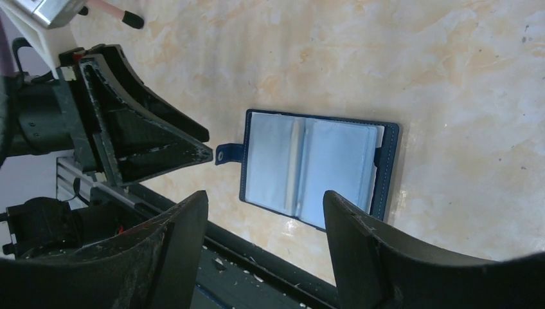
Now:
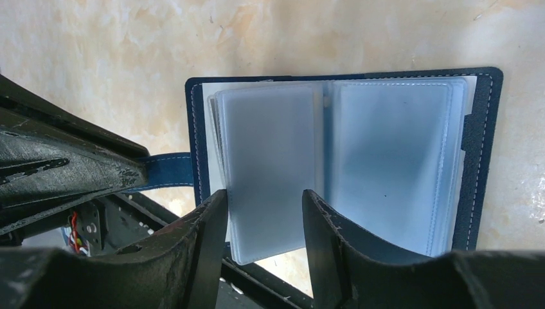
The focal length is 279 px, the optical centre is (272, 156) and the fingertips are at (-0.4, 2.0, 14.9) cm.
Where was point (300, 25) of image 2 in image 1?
[307, 88]
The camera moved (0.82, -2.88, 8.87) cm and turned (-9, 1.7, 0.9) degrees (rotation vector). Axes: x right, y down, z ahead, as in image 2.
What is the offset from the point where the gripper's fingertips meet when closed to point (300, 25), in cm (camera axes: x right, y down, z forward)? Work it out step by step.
Same point in image 1: (307, 88)
Lens distortion: small
Without the rotation = (307, 88) rotated by (9, -1.7, -0.9) degrees = (299, 39)
Shift in y = 39 - 25 = 14 px
Pixels from centre = 39 - 156 = -117 px
Depth = (focal length × move down - pixels from centre × move ahead) / shift = (279 × (-2.88) - (-117) × 8.87) / 14 = (-803.52 - (-1037.79)) / 14 = 234.27 / 14 = 16.7 cm
Right of the camera = (x - centre x) × depth / focal length = (300 - 272) × 16.7 / 279 = 1.7 cm
Down from the camera = (y - centre y) × depth / focal length = (25 - 156) × 16.7 / 279 = -7.8 cm
Offset = (right, down, depth) - fingertips = (1.7, -7.8, 16.7) - (-0.4, 2.0, 14.9) = (2.1, -9.8, 1.8) cm
Is that point where the fingertips would close? no
